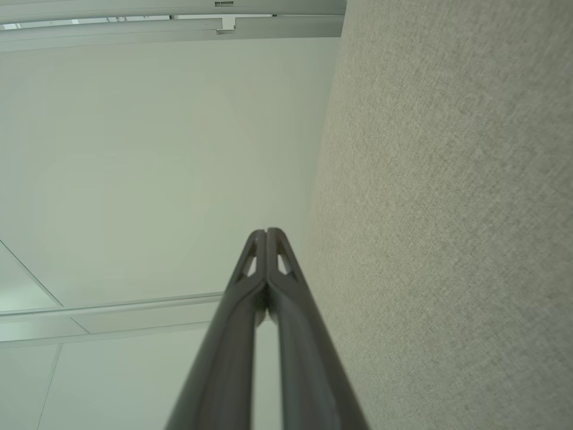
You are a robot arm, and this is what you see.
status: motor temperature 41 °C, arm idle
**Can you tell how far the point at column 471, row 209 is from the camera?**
16.2cm

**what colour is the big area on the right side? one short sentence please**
it's a greyish beige.

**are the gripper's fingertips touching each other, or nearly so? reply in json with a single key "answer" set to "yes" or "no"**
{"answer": "yes"}

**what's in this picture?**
a closed two-fingered gripper points up from the bottom, with a speckled, fabric-like surface on the right and smooth pale panels on the left.

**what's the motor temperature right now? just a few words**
41 °C

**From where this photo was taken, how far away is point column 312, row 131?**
78.5cm

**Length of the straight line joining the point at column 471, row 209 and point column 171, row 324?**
130.8cm

